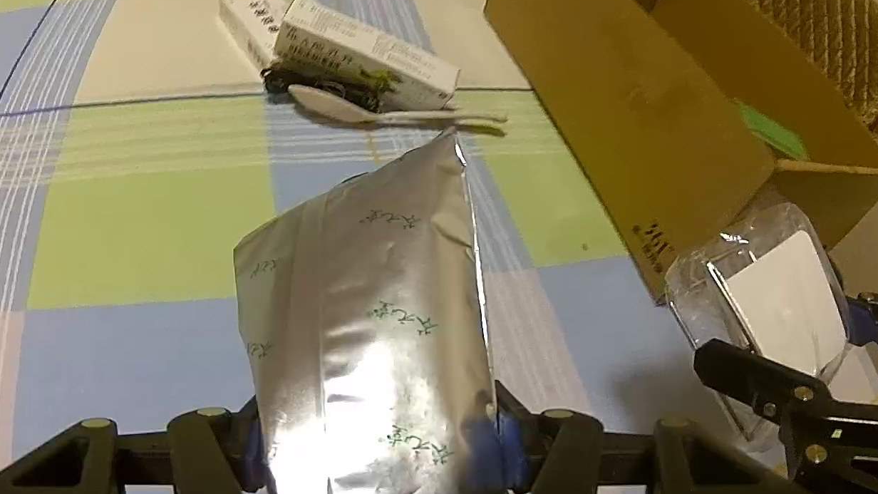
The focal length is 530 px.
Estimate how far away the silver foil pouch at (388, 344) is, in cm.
12.5
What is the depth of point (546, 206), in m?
0.346
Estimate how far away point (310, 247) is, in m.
0.138
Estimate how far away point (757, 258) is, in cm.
16.6
